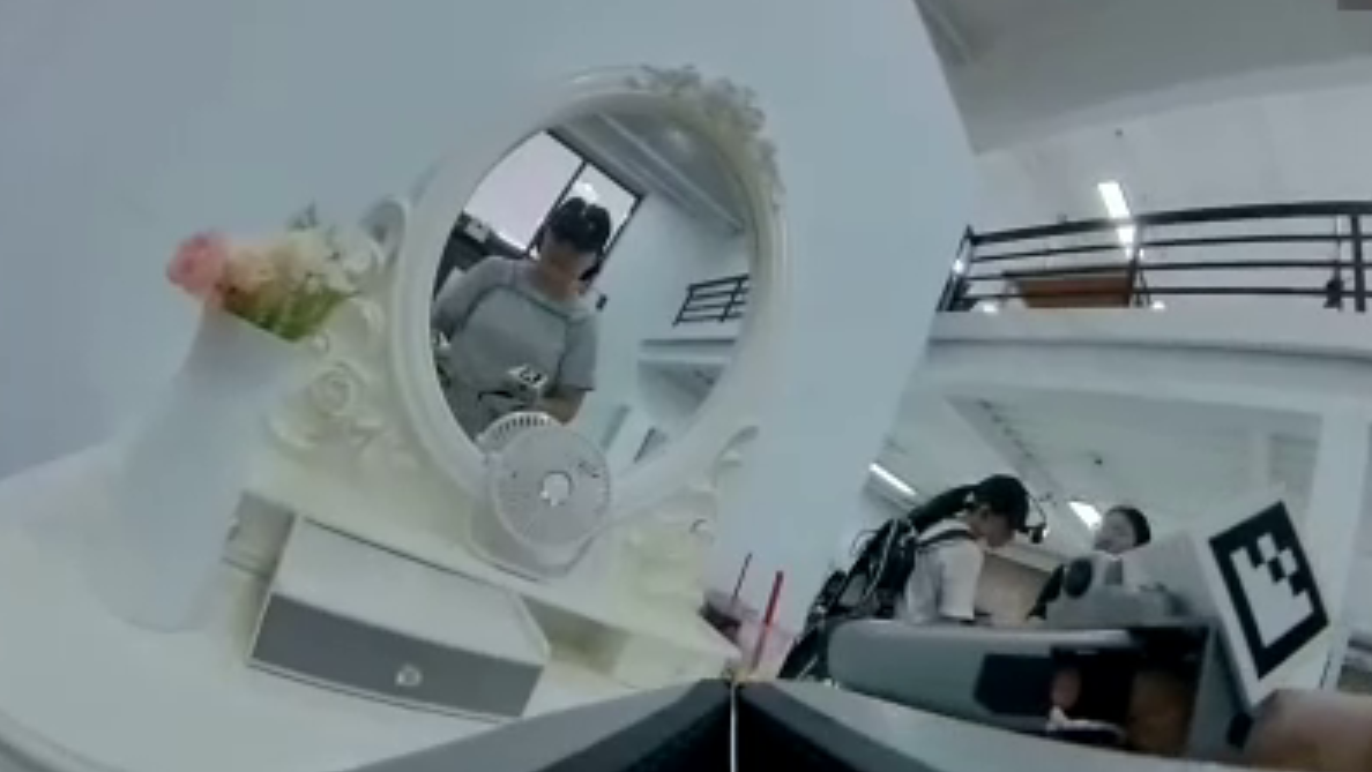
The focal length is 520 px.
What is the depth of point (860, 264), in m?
0.958
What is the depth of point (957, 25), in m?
4.065
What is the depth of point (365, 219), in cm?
51.6
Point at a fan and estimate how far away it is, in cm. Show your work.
Position in the image: (542, 503)
Edges: (534, 576), (549, 417)
Apparent size = sqrt((549 - 534)^2 + (576 - 417)^2) = 160 px
Physical size: about 19.2 cm
Depth = focal length * physical size / apparent size = 520 * 19.2 / 160 = 62.4 cm
